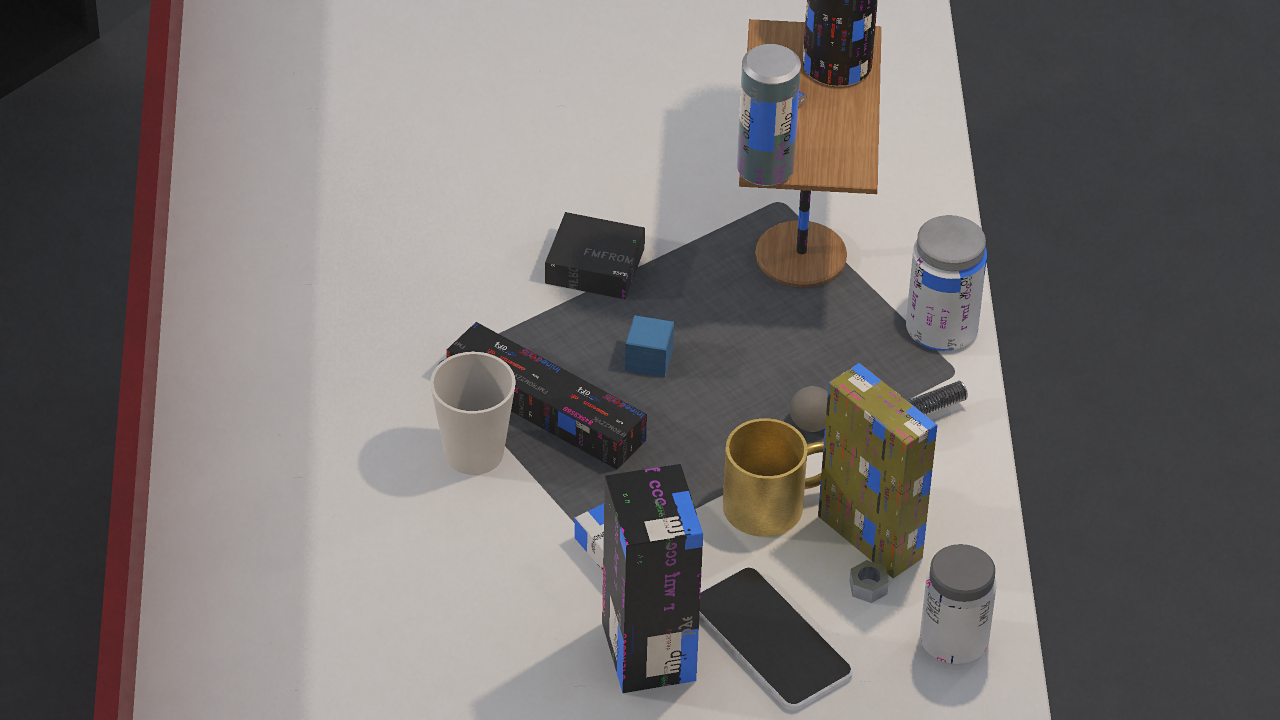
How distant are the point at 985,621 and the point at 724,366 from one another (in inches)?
16.65

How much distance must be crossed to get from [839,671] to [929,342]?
0.412 metres

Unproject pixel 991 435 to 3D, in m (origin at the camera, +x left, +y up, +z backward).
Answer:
(-0.330, -0.071, -3.559)

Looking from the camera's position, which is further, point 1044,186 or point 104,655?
point 1044,186

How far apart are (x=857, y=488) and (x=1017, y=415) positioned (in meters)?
1.168

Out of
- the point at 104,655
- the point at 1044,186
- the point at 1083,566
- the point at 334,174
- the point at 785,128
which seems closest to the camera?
the point at 104,655

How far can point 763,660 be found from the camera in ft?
11.006

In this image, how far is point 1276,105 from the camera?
4.935 m

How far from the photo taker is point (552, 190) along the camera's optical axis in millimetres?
3778

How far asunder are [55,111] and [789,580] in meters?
1.778

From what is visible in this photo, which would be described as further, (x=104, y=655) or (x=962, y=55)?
(x=962, y=55)

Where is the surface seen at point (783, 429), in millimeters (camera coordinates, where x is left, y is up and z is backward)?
(-131, -63, -3460)

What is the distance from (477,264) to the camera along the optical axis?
370.3 centimetres

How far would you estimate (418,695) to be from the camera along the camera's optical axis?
3330mm

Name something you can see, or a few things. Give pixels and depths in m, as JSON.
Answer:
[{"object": "box", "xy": [595, 255], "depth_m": 3.671}, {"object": "cup", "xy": [473, 409], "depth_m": 3.528}]

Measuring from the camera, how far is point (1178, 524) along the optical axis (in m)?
4.428

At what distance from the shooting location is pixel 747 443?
347.4cm

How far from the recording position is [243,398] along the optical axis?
357.3 centimetres
